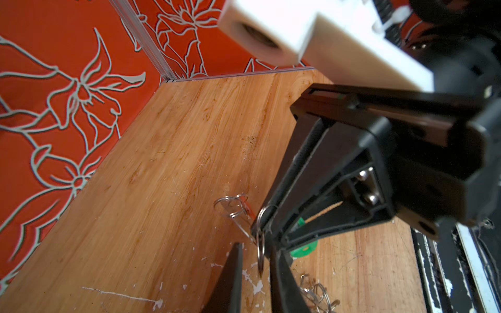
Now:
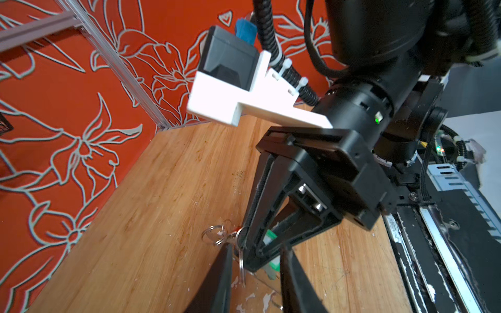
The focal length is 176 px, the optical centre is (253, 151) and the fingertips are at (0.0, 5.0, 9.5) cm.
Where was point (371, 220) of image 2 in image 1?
[448, 228]
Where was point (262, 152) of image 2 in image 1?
[301, 114]
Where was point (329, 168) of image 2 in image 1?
[414, 152]
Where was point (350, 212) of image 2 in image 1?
[421, 214]
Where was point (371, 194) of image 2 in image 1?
[478, 200]
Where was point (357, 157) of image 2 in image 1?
[494, 145]
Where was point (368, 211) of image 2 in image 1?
[451, 219]
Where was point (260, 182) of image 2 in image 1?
[300, 153]
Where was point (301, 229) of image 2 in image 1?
[339, 221]
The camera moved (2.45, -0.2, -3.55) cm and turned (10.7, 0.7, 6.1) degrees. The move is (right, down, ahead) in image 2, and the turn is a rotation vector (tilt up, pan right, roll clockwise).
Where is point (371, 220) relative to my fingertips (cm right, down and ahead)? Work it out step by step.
Same point in image 1: (448, 228)
Lens distortion: small
Corrected for the turn = (448, 228) rotated by (-10.7, -0.7, -6.1) degrees = (471, 246)
Disparity in x = 471 - 371 = 100 px
Pixels from centre = 471 - 253 = 218 px
Depth = (focal length × move right - pixels from centre × move ahead) / disparity = (176 × 2.45 - 218 × (-3.55)) / 100 = (431.2 - (-773.9)) / 100 = 1205.1 / 100 = 12.1 cm
Right of the camera ≈ 8.2 cm
Down from the camera ≈ 4.4 cm
Offset = (right, down, depth) - fingertips = (8.2, 4.4, 12.1) - (0.0, 5.0, 9.5) = (8.2, -0.6, 2.6) cm
Between the fingers? no
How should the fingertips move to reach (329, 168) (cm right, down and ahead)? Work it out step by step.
Same point in image 1: (414, 152)
Lens distortion: small
Corrected for the turn = (414, 152) rotated by (-10.7, -0.7, -6.1) degrees = (413, 168)
Disparity in x = 413 - 329 = 84 px
Pixels from centre = 413 - 253 = 160 px
Depth = (focal length × move right - pixels from centre × move ahead) / disparity = (176 × 2.45 - 160 × (-3.55)) / 84 = (431.2 - (-568)) / 84 = 999.2 / 84 = 11.9 cm
Right of the camera = (x - centre x) × depth / focal length = (329 - 253) × 11.9 / 176 = 5.1 cm
Down from the camera = (y - centre y) × depth / focal length = (168 - 151) × 11.9 / 176 = 1.1 cm
Offset = (right, down, depth) - fingertips = (5.1, 1.1, 11.9) - (0.0, 5.0, 9.5) = (5.1, -3.9, 2.4) cm
Between the fingers? no
